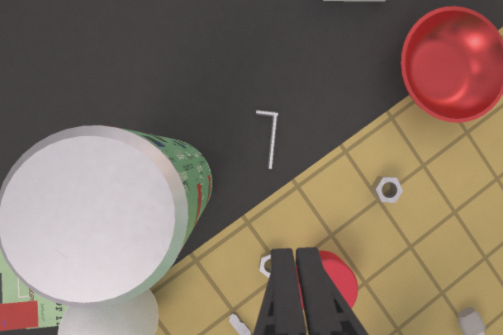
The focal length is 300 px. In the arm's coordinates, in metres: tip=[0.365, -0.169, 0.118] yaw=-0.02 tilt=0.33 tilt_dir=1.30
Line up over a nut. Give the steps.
Nut: pixel (262, 262)
Spot straight below the gripper: (263, 199)
Gap right in the image ~ -0.003 m
Gap up in the image ~ -0.046 m
Image right, in the arm's axes = (cos(yaw), sin(yaw)) = (cos(-0.02), sin(-0.02)) = (1.000, -0.020)
Image up, in the arm's axes = (-sin(yaw), cos(yaw)) = (0.020, 1.000)
Move = gap right * image right + gap up * image up = -0.003 * (1.000, -0.020) + (-0.046) * (0.020, 1.000) = (-0.004, -0.046) m
Target = tip + move = (0.365, -0.169) + (-0.004, -0.046) = (0.361, -0.215) m
Length of the move = sqrt((-0.004)**2 + (-0.046)**2) = 0.046 m
Lined up to begin with (within 0.02 m)? 0.046 >= 0.02, so no
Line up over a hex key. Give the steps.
Hex key: pixel (272, 134)
Spot straight below the gripper: (263, 199)
Gap right in the image ~ 0.009 m
Gap up in the image ~ 0.050 m
Image right, in the arm's axes = (cos(yaw), sin(yaw)) = (cos(-0.02), sin(-0.02)) = (1.000, -0.020)
Image up, in the arm's axes = (-sin(yaw), cos(yaw)) = (0.020, 1.000)
Move = gap right * image right + gap up * image up = 0.009 * (1.000, -0.020) + 0.050 * (0.020, 1.000) = (0.010, 0.050) m
Target = tip + move = (0.365, -0.169) + (0.010, 0.050) = (0.375, -0.119) m
Length of the move = sqrt(0.010**2 + 0.050**2) = 0.051 m
Lined up to begin with (within 0.02 m)? 0.051 >= 0.02, so no
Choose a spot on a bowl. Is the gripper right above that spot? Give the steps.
Bowl: pixel (454, 64)
Spot straight below the gripper: (263, 199)
Gap right in the image ~ 0.160 m
Gap up in the image ~ 0.103 m
Image right, in the arm's axes = (cos(yaw), sin(yaw)) = (cos(-0.02), sin(-0.02)) = (1.000, -0.020)
Image up, in the arm's axes = (-sin(yaw), cos(yaw)) = (0.020, 1.000)
Move = gap right * image right + gap up * image up = 0.160 * (1.000, -0.020) + 0.103 * (0.020, 1.000) = (0.162, 0.100) m
Target = tip + move = (0.365, -0.169) + (0.162, 0.100) = (0.527, -0.069) m
Length of the move = sqrt(0.162**2 + 0.100**2) = 0.190 m
Lined up (within 0.02 m)? 0.190 >= 0.02, so no
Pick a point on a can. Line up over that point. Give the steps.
Can: pixel (99, 213)
Spot straight below the gripper: (263, 199)
Gap right in the image ~ -0.067 m
Gap up in the image ~ 0.018 m, ignoring height (the point only appears below the landing spot because of the viewpoint)
Image right, in the arm's axes = (cos(yaw), sin(yaw)) = (cos(-0.02), sin(-0.02)) = (1.000, -0.020)
Image up, in the arm's axes = (-sin(yaw), cos(yaw)) = (0.020, 1.000)
Move = gap right * image right + gap up * image up = -0.067 * (1.000, -0.020) + 0.018 * (0.020, 1.000) = (-0.067, 0.019) m
Target = tip + move = (0.365, -0.169) + (-0.067, 0.019) = (0.298, -0.150) m
Length of the move = sqrt((-0.067)**2 + 0.019**2) = 0.070 m
Lined up to begin with (within 0.02 m)? 0.070 >= 0.02, so no
